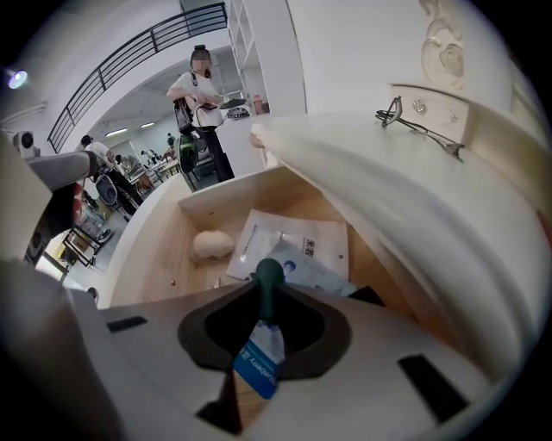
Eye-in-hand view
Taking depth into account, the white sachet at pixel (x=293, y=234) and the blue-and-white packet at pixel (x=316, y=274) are 63mm apart.
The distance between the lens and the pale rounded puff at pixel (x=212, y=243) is 169mm.
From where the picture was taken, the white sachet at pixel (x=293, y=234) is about 179mm away.
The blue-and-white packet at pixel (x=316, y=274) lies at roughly 136mm from the camera.
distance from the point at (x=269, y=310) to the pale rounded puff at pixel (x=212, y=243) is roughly 116mm
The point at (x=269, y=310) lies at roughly 95mm from the camera.
